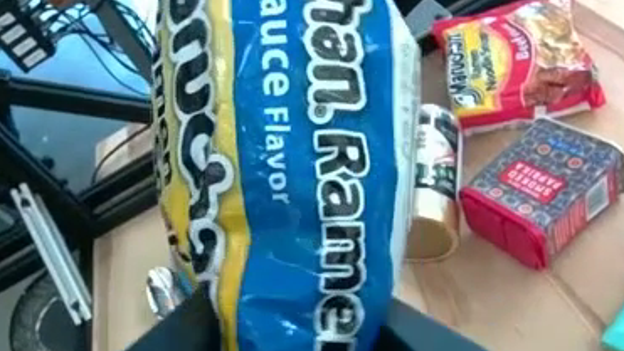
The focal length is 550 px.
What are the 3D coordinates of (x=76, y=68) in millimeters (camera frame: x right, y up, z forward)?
(-738, 338, 1669)

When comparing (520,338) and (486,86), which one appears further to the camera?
(486,86)

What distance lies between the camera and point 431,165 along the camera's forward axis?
1.325 ft

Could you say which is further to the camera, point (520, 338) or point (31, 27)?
point (31, 27)

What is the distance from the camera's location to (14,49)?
154.0 cm

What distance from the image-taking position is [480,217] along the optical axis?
38.6 centimetres

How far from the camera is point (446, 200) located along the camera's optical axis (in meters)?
0.39

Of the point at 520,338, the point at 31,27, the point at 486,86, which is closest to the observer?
the point at 520,338

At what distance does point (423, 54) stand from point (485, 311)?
0.29 meters

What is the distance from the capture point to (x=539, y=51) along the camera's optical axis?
0.47 m

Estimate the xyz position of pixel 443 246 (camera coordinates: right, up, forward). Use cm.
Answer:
(9.0, -5.0, 39.6)

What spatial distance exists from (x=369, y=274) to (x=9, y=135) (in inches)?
20.38

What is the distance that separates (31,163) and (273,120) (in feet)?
1.70

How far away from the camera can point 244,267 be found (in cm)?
7.9

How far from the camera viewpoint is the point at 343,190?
0.261 feet

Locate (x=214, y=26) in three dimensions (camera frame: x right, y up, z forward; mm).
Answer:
(-14, 22, 80)

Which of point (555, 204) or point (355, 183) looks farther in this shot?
point (555, 204)

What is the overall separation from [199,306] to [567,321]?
0.32 metres

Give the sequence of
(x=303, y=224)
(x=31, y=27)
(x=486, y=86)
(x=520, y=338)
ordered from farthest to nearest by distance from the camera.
(x=31, y=27) → (x=486, y=86) → (x=520, y=338) → (x=303, y=224)

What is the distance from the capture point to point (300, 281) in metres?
0.08

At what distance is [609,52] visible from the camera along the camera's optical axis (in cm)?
48.1

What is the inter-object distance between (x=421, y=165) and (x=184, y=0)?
33.5cm
